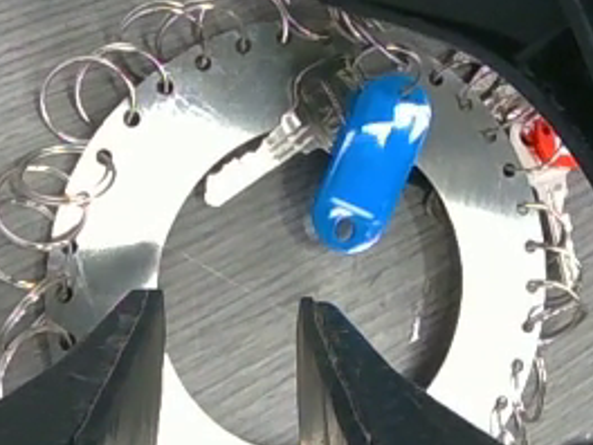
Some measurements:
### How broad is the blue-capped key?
About 20 mm

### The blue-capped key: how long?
About 49 mm

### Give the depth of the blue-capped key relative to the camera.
About 223 mm

